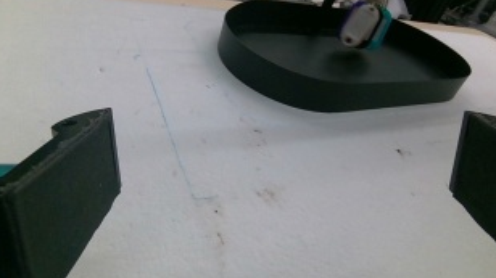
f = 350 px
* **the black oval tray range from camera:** 36.2cm
